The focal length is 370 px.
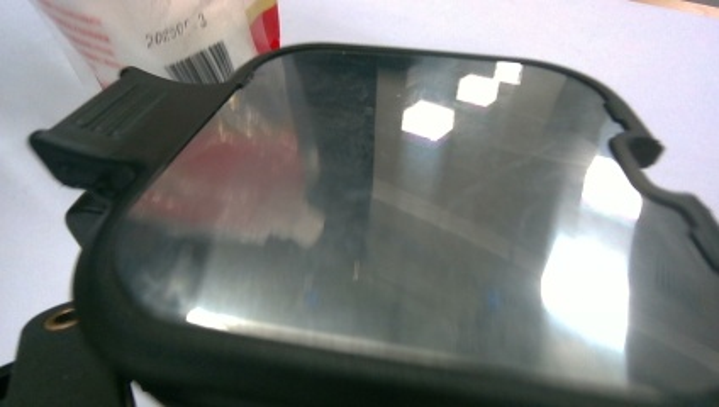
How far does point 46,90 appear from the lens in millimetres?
223

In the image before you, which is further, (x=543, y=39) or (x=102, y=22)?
(x=543, y=39)

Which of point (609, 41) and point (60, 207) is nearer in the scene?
point (60, 207)

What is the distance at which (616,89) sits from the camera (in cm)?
21.1

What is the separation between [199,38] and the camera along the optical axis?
0.449 feet

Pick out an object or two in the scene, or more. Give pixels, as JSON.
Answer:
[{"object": "glossy black-rimmed lid", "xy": [399, 211]}]

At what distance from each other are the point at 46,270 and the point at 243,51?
0.391 feet

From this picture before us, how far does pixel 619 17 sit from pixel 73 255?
36.0cm

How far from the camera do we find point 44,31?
0.27 metres

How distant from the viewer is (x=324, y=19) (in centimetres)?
27.0

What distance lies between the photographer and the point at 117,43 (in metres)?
0.14

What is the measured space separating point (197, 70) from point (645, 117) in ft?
0.72

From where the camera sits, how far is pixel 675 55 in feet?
0.76

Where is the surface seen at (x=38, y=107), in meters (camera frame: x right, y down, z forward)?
(-0.187, -0.056, 0.213)

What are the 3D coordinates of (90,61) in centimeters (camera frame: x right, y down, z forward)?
(-11.2, -5.9, 15.2)

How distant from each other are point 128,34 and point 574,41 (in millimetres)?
258

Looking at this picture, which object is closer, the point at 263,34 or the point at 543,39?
the point at 263,34

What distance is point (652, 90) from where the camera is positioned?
20.8 centimetres
